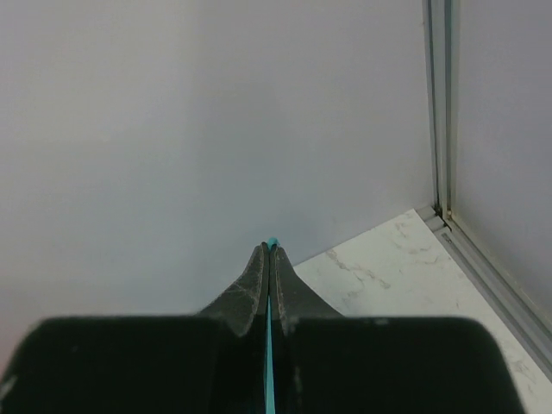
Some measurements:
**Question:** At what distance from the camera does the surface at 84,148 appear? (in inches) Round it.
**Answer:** 17 in.

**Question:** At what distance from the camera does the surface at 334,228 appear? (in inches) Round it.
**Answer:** 27 in.

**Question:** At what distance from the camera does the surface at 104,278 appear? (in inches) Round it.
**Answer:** 24 in.

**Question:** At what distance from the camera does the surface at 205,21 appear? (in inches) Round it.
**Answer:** 14 in.

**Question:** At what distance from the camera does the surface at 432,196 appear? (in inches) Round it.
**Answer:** 27 in.

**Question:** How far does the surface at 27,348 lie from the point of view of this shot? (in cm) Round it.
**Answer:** 3 cm.

